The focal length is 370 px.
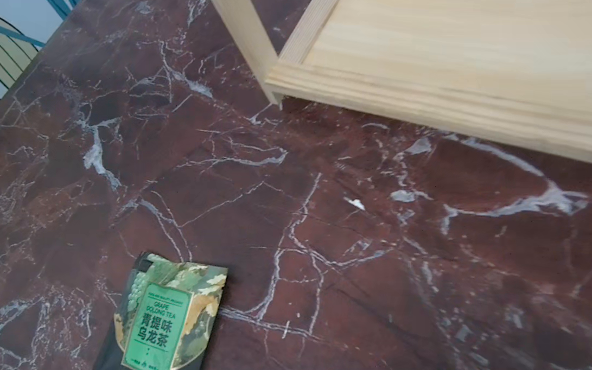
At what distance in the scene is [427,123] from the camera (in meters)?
0.207

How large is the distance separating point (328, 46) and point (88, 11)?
372 millimetres

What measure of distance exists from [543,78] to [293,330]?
17.9cm

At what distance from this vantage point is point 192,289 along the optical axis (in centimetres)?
22.5

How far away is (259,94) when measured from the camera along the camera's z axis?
29.4 cm

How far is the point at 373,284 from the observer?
7.59 inches

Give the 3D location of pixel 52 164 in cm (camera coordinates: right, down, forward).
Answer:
(-23.3, -1.7, 35.4)

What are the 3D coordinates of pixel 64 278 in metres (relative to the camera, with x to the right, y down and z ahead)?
(-0.179, 0.068, 0.278)

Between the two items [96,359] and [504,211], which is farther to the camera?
[96,359]

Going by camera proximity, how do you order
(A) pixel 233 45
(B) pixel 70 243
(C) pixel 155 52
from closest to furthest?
(B) pixel 70 243 < (A) pixel 233 45 < (C) pixel 155 52

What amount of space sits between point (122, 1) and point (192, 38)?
155mm

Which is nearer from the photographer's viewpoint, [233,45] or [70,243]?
[70,243]

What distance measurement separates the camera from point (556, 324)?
15.6cm

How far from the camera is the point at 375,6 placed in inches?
10.23

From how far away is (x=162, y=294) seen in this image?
0.748 ft

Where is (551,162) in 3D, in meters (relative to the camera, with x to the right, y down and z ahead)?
(0.132, -0.010, 0.190)

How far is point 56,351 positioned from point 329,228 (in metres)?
0.208

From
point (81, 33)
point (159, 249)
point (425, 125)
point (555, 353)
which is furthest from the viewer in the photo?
point (81, 33)

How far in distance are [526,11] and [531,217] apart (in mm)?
112

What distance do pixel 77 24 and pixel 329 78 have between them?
39.0 centimetres

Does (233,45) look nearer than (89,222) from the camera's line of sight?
No

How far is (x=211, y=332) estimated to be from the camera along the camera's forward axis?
0.213m

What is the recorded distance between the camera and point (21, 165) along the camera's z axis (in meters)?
0.371
